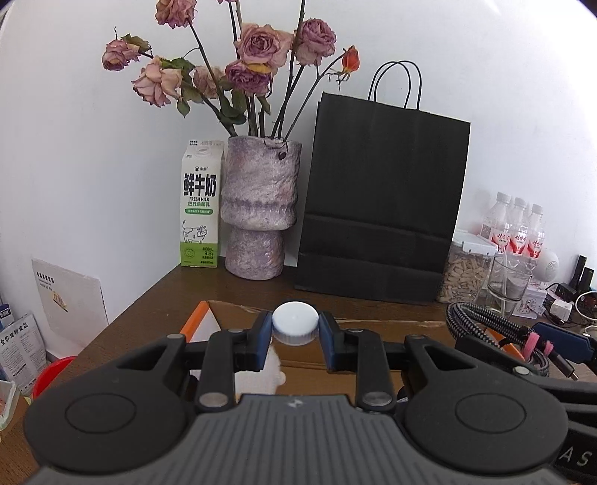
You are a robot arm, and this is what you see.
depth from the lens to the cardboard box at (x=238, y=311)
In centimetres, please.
26.6
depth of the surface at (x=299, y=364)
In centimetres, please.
28.3
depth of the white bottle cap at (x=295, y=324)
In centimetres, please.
13.2
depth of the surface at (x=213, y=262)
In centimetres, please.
49.9
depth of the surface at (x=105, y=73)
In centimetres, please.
47.2
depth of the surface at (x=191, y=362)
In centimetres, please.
9.0
